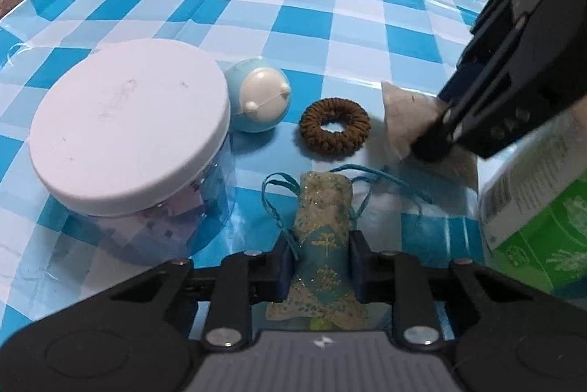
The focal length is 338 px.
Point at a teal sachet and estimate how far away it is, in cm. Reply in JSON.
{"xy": [324, 216], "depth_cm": 14.0}
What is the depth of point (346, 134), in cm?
20.7
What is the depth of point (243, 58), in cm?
25.9
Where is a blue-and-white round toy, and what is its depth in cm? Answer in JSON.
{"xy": [262, 100], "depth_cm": 18.3}
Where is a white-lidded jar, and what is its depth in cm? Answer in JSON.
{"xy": [130, 130], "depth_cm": 11.5}
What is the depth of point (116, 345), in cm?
4.7
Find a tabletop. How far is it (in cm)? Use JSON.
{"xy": [358, 17], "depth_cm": 32.9}
